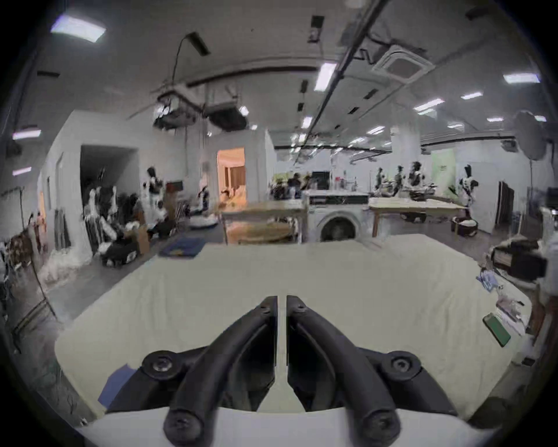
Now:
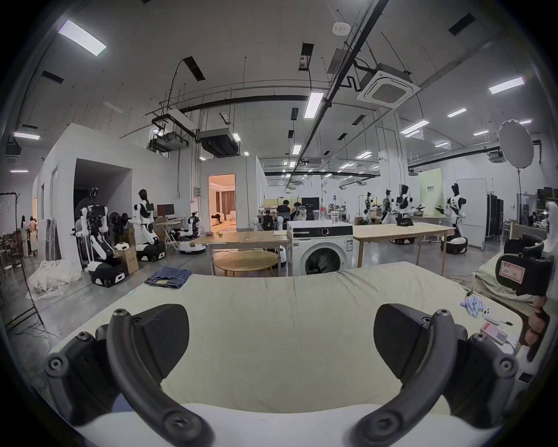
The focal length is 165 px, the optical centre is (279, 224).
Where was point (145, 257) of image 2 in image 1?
[156, 235]
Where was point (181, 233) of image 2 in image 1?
[191, 209]
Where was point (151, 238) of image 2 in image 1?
[161, 215]
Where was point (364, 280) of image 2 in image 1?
[382, 247]
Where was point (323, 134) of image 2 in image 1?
[333, 108]
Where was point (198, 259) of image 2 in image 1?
[209, 234]
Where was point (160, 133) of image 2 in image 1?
[166, 110]
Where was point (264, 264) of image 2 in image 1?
[278, 234]
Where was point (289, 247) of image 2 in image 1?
[304, 217]
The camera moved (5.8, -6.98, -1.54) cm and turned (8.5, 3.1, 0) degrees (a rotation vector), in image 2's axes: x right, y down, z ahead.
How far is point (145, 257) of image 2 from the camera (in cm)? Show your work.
In image 1: (156, 235)
Lens distortion: too large to triangulate
Depth ≈ 268.3 cm
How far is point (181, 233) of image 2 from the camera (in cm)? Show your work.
In image 1: (191, 209)
Lens distortion: too large to triangulate
Depth ≈ 339.8 cm
